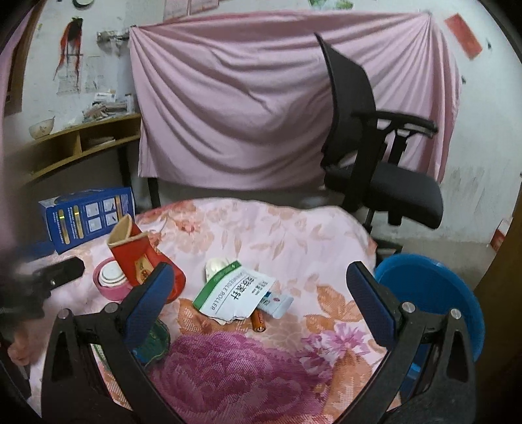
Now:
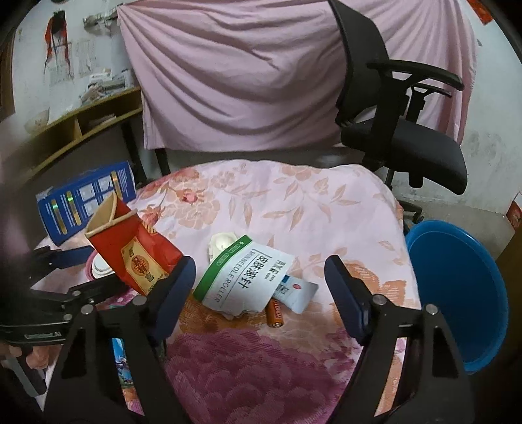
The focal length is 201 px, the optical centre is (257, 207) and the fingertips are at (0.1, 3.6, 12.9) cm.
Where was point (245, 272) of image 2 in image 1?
[236, 287]
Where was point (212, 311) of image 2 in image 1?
[208, 318]
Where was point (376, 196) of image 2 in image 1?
[347, 234]
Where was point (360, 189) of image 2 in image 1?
[334, 227]
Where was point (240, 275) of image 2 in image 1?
[232, 289]
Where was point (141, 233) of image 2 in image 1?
[150, 252]
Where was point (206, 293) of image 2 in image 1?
[204, 303]
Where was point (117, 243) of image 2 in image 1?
[131, 257]
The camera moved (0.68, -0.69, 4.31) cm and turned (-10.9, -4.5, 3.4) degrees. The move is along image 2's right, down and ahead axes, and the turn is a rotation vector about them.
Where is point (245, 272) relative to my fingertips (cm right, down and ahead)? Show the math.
In image 1: (236, 287)
Lens distortion: too large to triangulate
Depth by eye: about 13.4 cm
Right of the camera: about -0.8 cm
Down from the camera: about 4.5 cm
From the fingertips = (right, down, depth) - fingertips = (-0.8, 4.5, 13.4) - (0.1, 3.6, 12.9) = (-0.9, 0.9, 0.5) cm
Would the fingertips close on that exact spot? yes
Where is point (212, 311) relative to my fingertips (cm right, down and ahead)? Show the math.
In image 1: (208, 318)
Lens distortion: too large to triangulate
Depth by eye: about 12.8 cm
Right of the camera: about -3.2 cm
Down from the camera: about 7.5 cm
From the fingertips = (right, down, depth) - fingertips = (-3.2, 7.5, 12.8) - (0.1, 3.6, 12.9) = (-3.3, 3.9, -0.1) cm
Would the fingertips close on that exact spot? no
